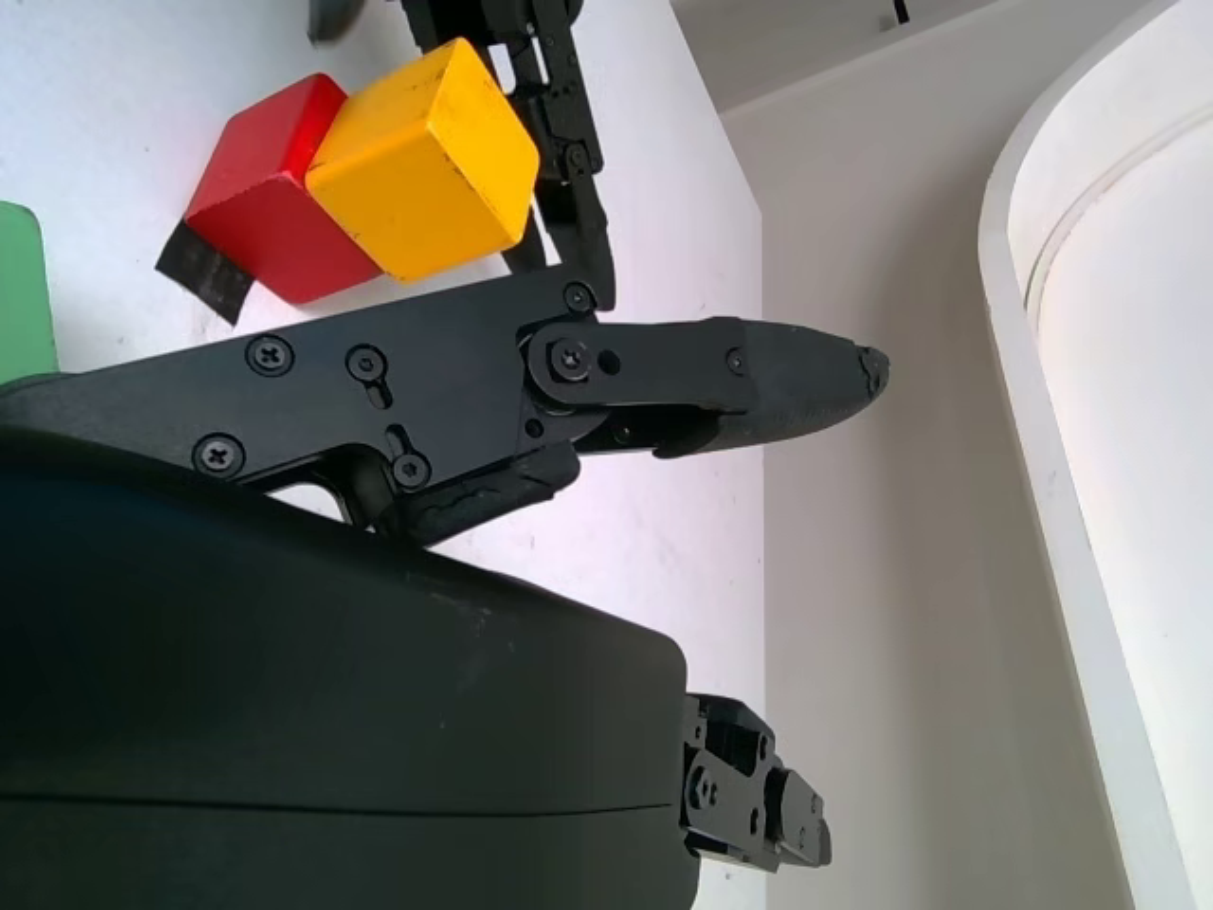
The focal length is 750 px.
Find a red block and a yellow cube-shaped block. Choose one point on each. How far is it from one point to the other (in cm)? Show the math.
Red block: pixel (254, 213), depth ≈ 22.9 cm
Yellow cube-shaped block: pixel (423, 169), depth ≈ 21.1 cm
Difference across the image ≈ 5.8 cm
Depth difference = 22.9 - 21.1 = 1.8 cm
Distance = √(difference across the image² + depth difference²) = √(5.8² + 1.8²) = 6.1 cm
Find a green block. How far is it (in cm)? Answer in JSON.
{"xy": [27, 330], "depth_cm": 14.8}
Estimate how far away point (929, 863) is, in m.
0.70
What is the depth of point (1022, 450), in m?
0.66
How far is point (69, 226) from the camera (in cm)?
20.5
